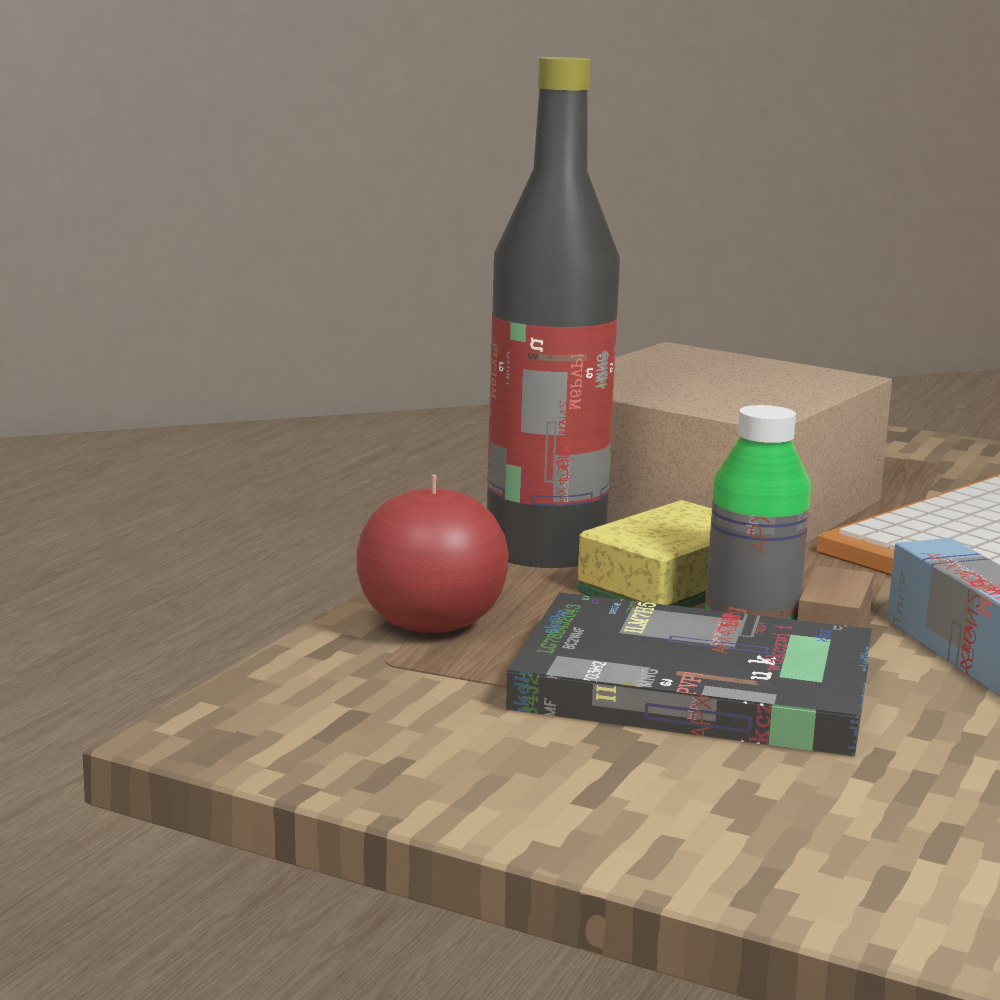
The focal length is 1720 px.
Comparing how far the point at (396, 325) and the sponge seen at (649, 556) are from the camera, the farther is the point at (396, 325).
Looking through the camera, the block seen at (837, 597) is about 0.9 m away.
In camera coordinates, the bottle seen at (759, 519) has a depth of 0.9 m.
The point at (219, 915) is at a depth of 2.1 m.
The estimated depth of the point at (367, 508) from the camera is 3.8 m.
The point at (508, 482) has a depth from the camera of 1.0 m.
